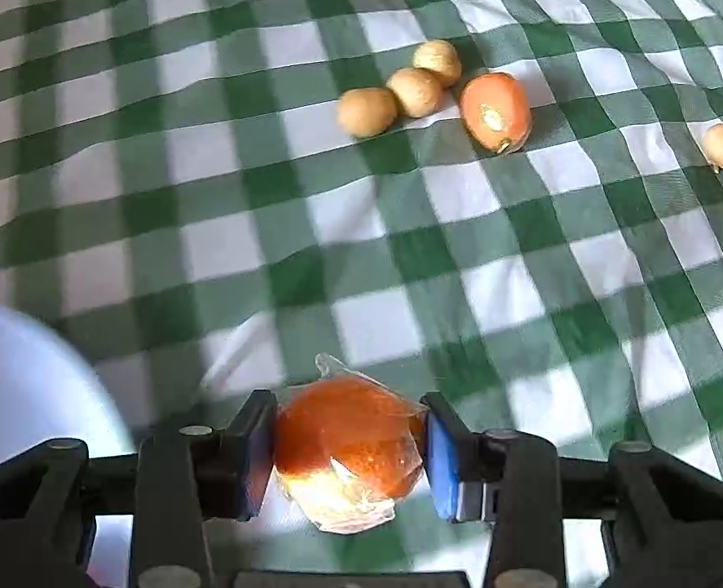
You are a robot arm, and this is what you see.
<question>What's the distance from my viewpoint to the point at <260, 426>?</question>
<answer>Around 121 millimetres.</answer>
<question>Distance of the point at <284, 150> relative to the point at <260, 426>?</question>
<answer>Around 199 millimetres.</answer>
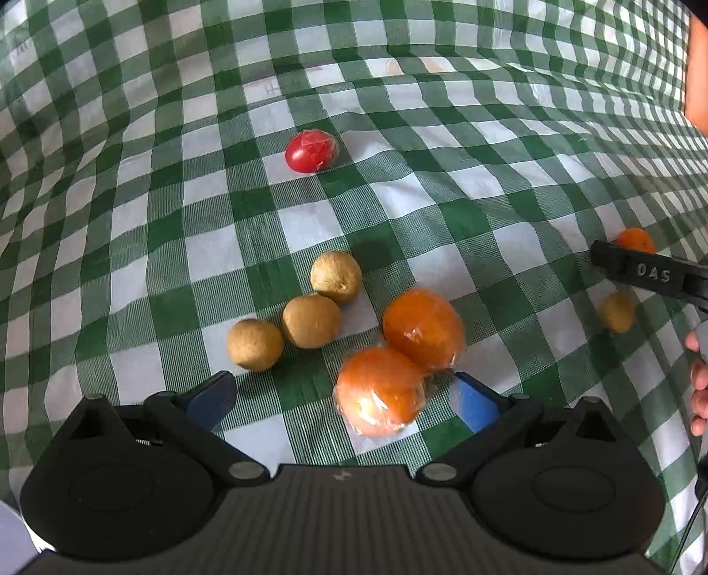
<question>What's the distance from my viewpoint to the point at <571, 112>?</question>
<answer>Around 272 millimetres.</answer>
<question>Distance of the point at <313, 261> relative to the point at <571, 112>?</question>
<answer>Around 355 millimetres.</answer>
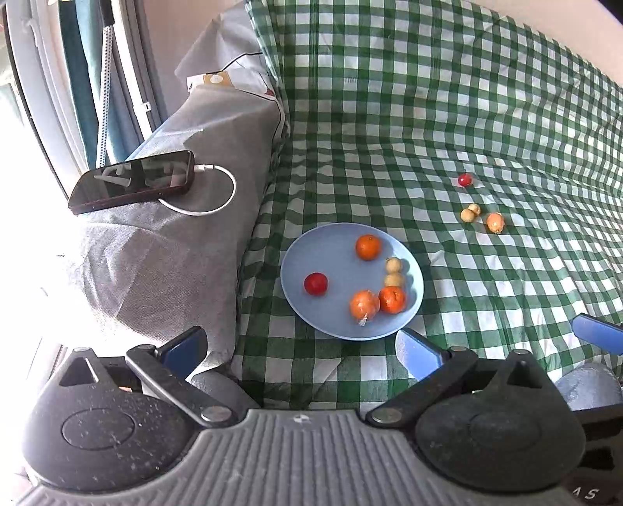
<question>What's the distance from my viewpoint to the point at <449, 321>?</question>
<answer>Around 359 millimetres.</answer>
<question>Distance of the point at <428, 313> relative to the point at <307, 432>?</question>
<answer>Around 364 millimetres.</answer>
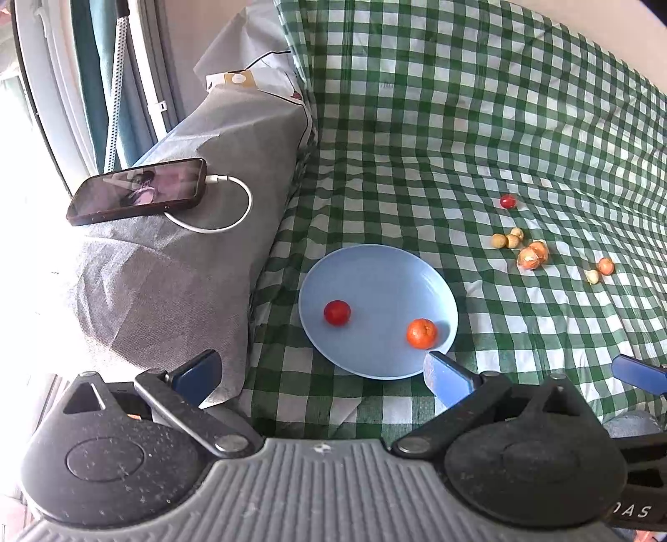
<question>What's the distance from my viewpoint to the point at <246, 323>?</question>
<answer>Around 304 millimetres.</answer>
<question>Distance of the point at <462, 232> relative to the point at <132, 325>?</question>
<answer>Around 493 millimetres.</answer>
